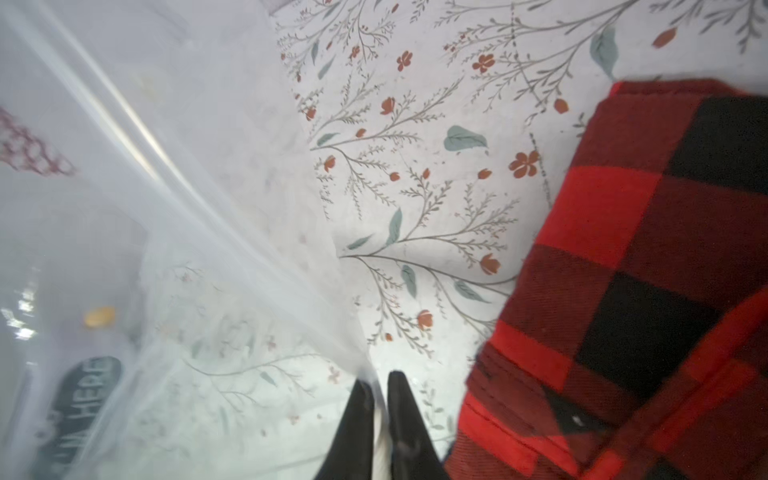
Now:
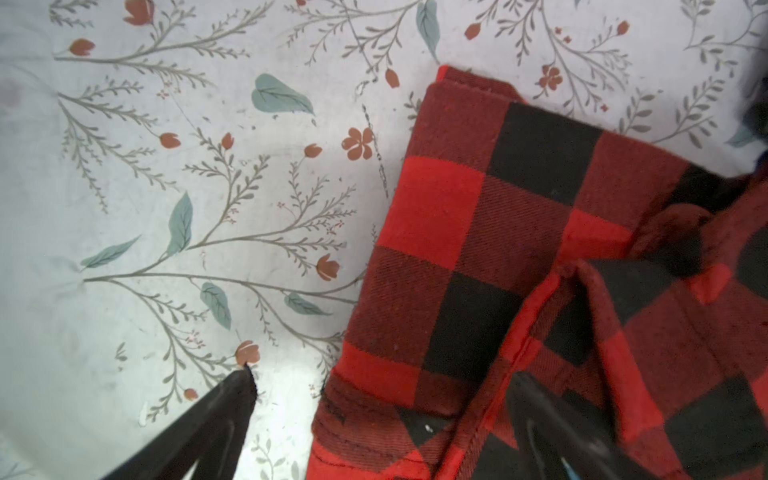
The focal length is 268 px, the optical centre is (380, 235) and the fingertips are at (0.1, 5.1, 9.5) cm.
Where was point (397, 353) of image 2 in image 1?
[546, 337]
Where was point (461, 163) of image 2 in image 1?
[628, 168]
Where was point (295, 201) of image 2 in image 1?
[467, 212]
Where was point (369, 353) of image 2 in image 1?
[517, 331]
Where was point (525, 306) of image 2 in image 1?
[726, 320]
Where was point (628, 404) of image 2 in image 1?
out of view
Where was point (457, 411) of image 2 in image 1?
[615, 417]
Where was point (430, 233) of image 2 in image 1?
[588, 232]
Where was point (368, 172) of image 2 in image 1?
[532, 187]
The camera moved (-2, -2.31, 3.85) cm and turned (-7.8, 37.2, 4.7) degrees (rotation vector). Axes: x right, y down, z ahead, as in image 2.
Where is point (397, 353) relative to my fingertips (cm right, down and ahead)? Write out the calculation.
Match in image 1: (546, 337)
Lens distortion: small
With the camera's turn undone = (546, 337) rotated by (7.8, -37.2, -4.7) degrees = (357, 280)
Parallax in y = 280 - 353 = -73 px
Pixels from centre = 280 - 235 = 45 px
Depth = (focal length · move down - pixels from centre · move ahead) / parallax = (268 · (-2.31) - 45 · 3.85) / (-73) = (-619.08 - 173.25) / (-73) = -792.33 / (-73) = 10.9 cm
Right of the camera ≈ 0.7 cm
Down from the camera ≈ 4.5 cm
From the fingertips = (right, down, depth) - fingertips = (0.7, 4.5, 10.9) - (0.1, 5.1, 9.5) = (0.6, -0.6, 1.4) cm
Is that point where the fingertips would close? maybe
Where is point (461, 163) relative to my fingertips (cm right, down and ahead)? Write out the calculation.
Match in image 1: (628, 168)
Lens distortion: small
With the camera's turn undone = (628, 168) rotated by (7.8, -37.2, -4.7) degrees = (404, 141)
Parallax in x = 404 - 461 = -57 px
Pixels from centre = 404 - 380 = 24 px
Depth = (focal length · move right - pixels from centre · move ahead) / parallax = (268 · (-2) - 24 · 3.85) / (-57) = (-536 - 92.4) / (-57) = -628.4 / (-57) = 11.0 cm
Right of the camera ≈ 3.3 cm
Down from the camera ≈ -2.7 cm
From the fingertips = (right, down, depth) - fingertips = (3.3, -2.7, 11.0) - (0.1, 5.1, 9.5) = (3.2, -7.8, 1.5) cm
Is that point where the fingertips would close? no
